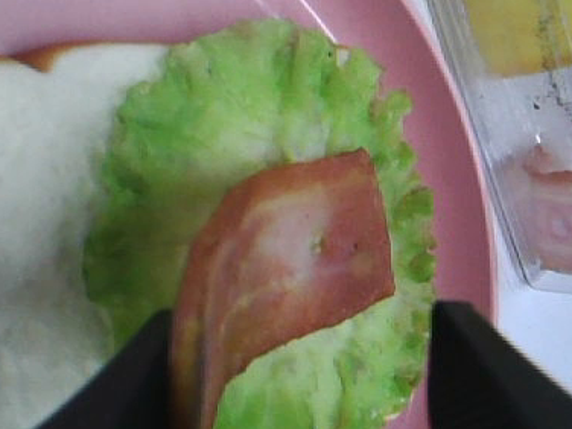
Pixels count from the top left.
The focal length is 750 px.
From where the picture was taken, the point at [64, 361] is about 0.154 m away.
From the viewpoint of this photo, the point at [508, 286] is 0.308 m away.
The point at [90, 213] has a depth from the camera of 0.154 m.
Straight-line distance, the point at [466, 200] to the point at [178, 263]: 0.112 m.
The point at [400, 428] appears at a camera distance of 0.235 m.
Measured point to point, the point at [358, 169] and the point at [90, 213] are 0.077 m apart.
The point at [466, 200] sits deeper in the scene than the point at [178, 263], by 0.077 m.
